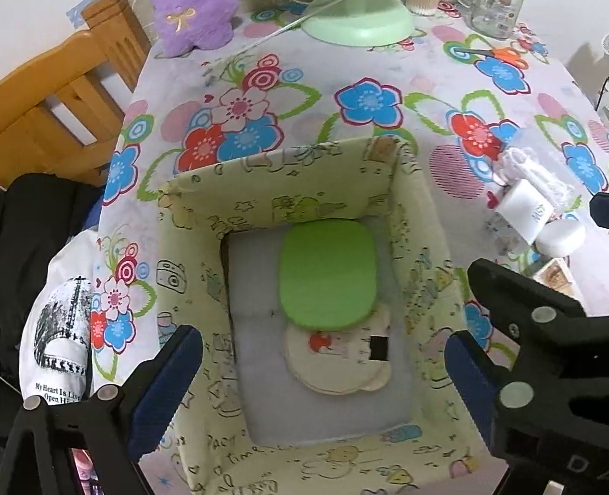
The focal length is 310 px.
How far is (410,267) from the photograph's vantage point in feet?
0.599

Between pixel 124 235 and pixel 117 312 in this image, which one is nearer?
pixel 117 312

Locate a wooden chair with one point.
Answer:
(43, 108)

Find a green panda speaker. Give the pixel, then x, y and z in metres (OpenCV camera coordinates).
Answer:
[329, 274], at (0.018, 0.020, 0.223)

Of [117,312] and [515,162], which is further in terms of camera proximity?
[117,312]

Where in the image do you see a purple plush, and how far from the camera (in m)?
[191, 3], 0.306 m

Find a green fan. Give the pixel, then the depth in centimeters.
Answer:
[359, 23], 34.0 centimeters

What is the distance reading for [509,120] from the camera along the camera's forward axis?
0.934 feet

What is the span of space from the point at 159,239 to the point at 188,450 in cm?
11.9

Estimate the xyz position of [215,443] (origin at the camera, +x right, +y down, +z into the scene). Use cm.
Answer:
(-5.5, 11.8, 15.3)

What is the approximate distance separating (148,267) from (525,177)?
373 millimetres

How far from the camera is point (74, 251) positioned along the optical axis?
475 millimetres

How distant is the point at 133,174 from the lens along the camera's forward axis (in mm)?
315

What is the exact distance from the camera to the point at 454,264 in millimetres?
240

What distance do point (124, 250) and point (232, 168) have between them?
7.28 inches

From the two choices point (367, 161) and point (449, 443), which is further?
point (367, 161)

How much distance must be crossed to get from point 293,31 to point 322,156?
33.4 cm

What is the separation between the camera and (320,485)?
0.122 m

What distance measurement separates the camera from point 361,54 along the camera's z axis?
0.342 m

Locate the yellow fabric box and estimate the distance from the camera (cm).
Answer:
(189, 244), 18.7 cm

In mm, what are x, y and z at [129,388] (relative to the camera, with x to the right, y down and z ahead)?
(-51, 41, 72)

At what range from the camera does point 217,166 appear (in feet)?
0.584
